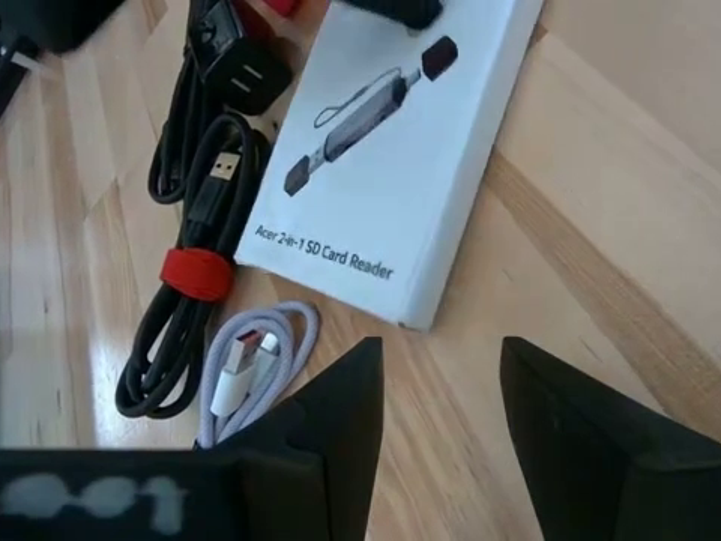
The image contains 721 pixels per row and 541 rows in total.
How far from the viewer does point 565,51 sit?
0.14 metres

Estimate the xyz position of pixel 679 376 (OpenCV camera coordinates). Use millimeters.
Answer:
(71, 24, 102)

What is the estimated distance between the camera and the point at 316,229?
0.17 m

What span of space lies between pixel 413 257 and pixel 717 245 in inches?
2.93

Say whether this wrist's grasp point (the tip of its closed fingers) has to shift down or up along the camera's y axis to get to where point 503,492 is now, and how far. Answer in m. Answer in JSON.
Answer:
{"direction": "down", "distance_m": 0.037}

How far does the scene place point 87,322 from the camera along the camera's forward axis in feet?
0.98

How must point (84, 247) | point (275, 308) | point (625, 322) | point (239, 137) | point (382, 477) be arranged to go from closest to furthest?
point (625, 322), point (382, 477), point (275, 308), point (239, 137), point (84, 247)

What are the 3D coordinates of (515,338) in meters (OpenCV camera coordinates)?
(0.033, 0.015, 0.102)

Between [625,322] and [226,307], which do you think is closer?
[625,322]

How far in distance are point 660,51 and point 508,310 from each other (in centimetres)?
7.9

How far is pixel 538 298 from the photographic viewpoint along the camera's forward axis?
127mm

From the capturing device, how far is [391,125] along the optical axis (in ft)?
0.51

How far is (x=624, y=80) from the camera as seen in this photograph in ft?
0.41

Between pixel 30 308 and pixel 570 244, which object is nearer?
pixel 570 244

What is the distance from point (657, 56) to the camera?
4.77 inches

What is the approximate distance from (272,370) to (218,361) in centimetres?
1.9

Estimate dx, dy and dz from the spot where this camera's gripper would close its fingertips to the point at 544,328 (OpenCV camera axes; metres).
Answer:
(0.029, -0.005, 0.016)

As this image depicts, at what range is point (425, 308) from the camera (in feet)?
0.46

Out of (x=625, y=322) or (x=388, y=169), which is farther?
(x=388, y=169)

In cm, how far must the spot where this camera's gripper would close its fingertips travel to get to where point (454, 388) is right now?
3.3

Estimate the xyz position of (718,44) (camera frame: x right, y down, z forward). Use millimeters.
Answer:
(88, -56, 112)

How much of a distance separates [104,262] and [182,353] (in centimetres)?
13.6

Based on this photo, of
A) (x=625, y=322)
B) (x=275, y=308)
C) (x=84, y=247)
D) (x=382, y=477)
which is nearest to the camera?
(x=625, y=322)

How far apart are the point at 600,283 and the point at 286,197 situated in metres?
0.11

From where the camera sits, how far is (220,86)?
21.7 centimetres

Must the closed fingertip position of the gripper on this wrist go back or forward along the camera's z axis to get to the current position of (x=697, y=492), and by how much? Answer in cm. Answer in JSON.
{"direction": "back", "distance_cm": 6.4}

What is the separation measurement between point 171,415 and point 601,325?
0.562ft
